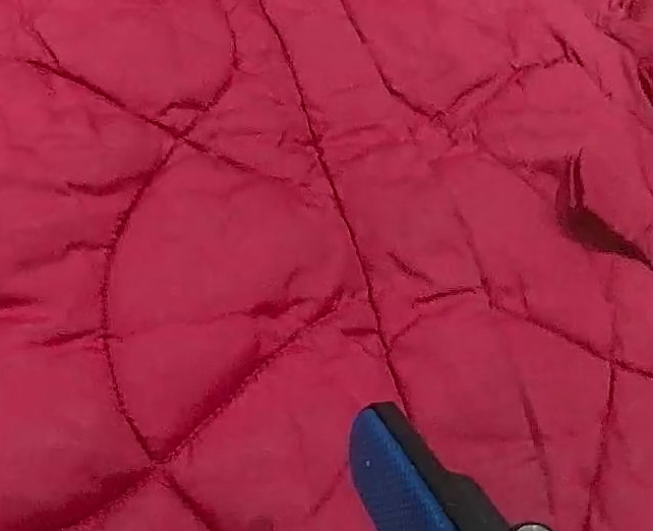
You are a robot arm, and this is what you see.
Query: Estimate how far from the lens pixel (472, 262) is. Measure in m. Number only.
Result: 0.214
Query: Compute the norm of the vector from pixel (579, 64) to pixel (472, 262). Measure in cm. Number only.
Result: 15.6
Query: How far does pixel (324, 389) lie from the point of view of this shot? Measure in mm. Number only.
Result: 178
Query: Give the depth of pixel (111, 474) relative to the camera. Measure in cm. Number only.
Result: 14.6
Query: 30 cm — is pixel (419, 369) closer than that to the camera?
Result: Yes
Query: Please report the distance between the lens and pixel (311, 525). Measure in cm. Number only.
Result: 15.9
